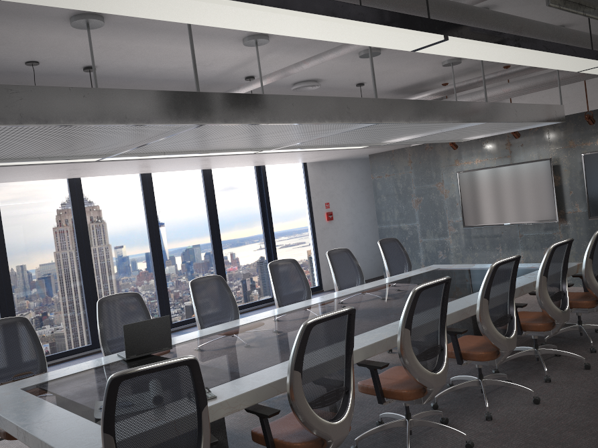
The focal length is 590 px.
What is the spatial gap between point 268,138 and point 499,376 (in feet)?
8.98

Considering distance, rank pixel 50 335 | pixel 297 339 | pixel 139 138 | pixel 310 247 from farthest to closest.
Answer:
pixel 310 247 > pixel 50 335 > pixel 139 138 > pixel 297 339

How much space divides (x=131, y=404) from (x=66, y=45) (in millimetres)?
3580

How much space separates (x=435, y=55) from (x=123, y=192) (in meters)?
4.98

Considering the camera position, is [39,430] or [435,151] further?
[435,151]

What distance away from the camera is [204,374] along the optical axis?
150 inches

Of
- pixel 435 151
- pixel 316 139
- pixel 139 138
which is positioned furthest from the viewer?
pixel 435 151

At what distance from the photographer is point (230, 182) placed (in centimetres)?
1047

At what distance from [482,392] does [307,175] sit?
735 cm

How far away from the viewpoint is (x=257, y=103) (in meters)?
3.79

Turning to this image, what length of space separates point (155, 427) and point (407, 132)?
4038 millimetres

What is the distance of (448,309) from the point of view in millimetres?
4840

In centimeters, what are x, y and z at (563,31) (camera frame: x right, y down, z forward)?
(214, -156, 483)

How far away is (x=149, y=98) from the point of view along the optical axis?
3.28 meters

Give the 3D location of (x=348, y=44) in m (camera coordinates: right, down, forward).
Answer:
(0.46, -1.67, 5.55)

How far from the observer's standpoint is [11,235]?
315 inches

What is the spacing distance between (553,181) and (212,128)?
659 cm

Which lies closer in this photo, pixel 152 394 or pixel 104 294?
pixel 152 394

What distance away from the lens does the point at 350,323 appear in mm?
3332

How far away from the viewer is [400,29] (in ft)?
8.72

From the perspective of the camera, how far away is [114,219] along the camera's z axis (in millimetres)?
8991

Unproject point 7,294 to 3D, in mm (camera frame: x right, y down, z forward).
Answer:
(-3884, 947, 7898)

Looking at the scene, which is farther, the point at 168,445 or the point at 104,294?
the point at 104,294
